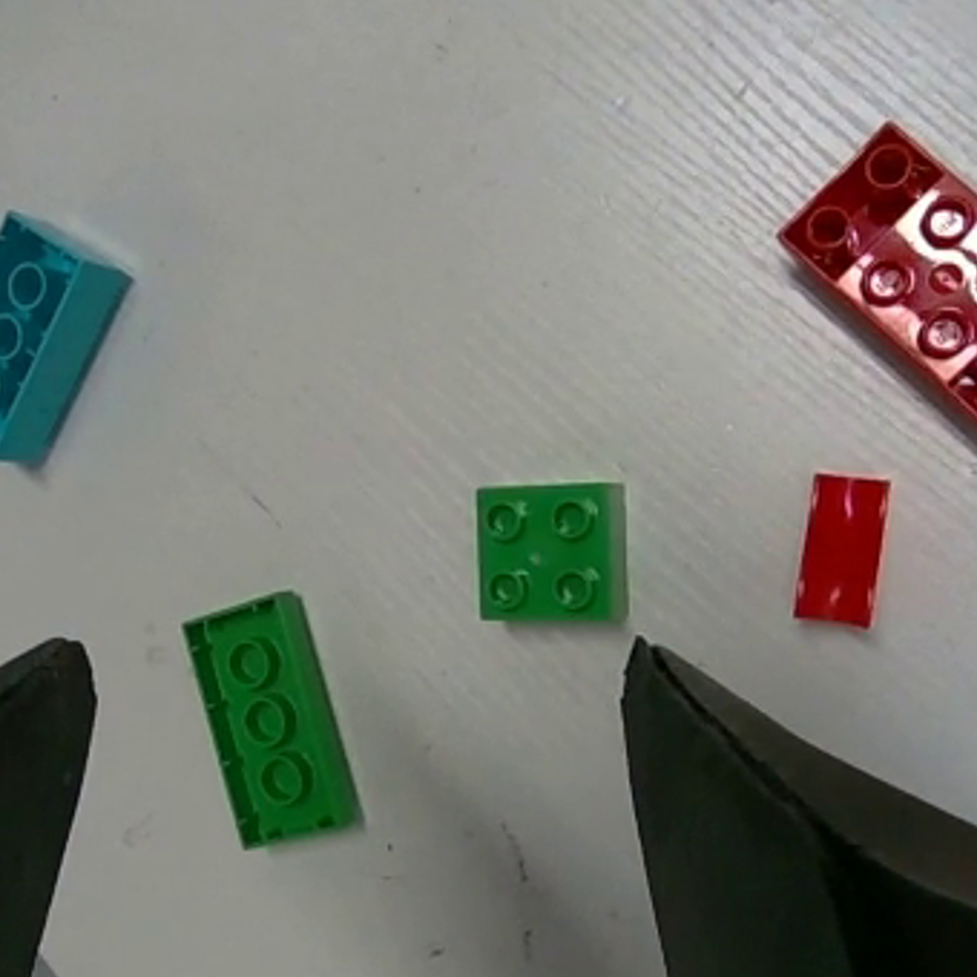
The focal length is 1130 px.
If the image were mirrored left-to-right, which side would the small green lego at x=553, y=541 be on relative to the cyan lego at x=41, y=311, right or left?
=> left
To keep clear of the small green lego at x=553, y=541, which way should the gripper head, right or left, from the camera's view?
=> left
